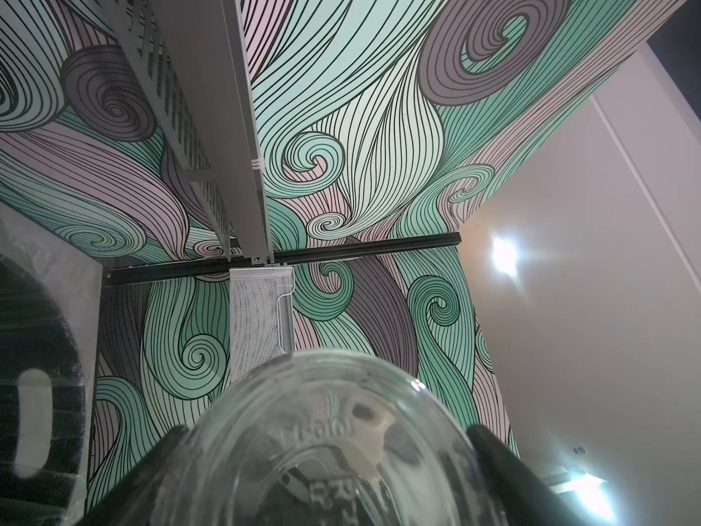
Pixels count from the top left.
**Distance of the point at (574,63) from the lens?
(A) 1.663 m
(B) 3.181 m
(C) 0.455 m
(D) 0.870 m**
C

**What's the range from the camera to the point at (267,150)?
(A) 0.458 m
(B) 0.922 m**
A

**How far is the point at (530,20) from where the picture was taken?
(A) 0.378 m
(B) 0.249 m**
A

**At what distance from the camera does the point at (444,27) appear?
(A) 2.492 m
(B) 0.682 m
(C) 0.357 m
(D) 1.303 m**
C

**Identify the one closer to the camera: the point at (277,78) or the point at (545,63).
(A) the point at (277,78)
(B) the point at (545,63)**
A

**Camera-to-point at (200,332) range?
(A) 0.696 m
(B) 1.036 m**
A

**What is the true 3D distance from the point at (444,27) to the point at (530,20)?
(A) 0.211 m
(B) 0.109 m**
B

